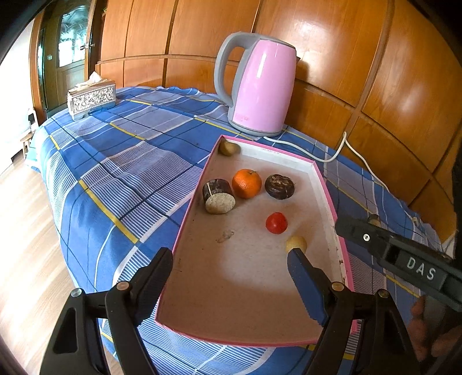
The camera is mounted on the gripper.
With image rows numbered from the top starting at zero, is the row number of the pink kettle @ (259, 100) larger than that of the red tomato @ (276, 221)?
no
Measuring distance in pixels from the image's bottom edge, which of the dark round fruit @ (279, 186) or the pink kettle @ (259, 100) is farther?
the pink kettle
